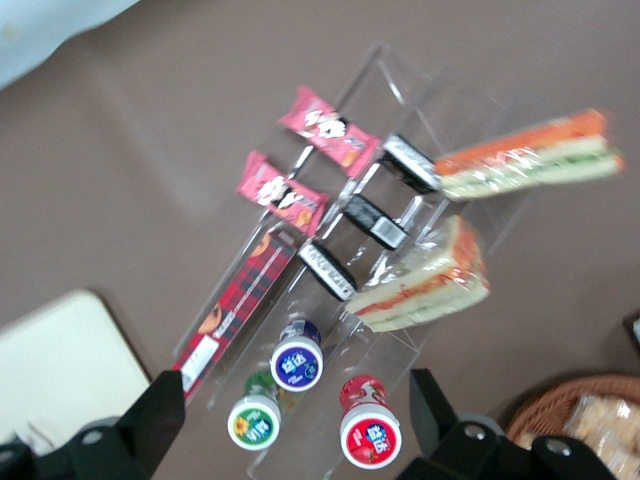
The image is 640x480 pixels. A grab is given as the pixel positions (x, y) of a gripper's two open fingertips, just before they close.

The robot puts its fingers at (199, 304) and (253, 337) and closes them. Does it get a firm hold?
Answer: Yes

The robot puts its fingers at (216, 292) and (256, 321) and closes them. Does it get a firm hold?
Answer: Yes

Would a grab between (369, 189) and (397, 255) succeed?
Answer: No

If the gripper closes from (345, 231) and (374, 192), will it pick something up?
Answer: Yes

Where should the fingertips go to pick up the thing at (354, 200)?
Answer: [[353, 237], [390, 207]]

